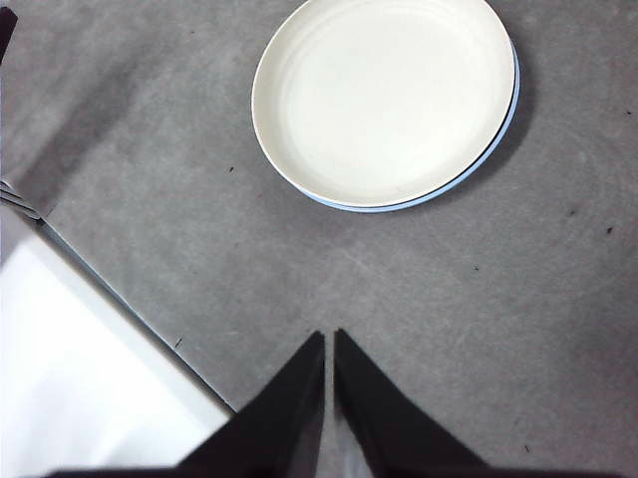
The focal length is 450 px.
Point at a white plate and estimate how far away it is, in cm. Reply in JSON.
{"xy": [384, 94], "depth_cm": 37.0}
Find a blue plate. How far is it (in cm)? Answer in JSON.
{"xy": [502, 130], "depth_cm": 31.7}
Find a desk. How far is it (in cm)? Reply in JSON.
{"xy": [498, 319], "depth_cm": 29.7}
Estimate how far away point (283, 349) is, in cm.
33.8
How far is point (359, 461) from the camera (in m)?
0.09
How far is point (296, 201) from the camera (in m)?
0.38
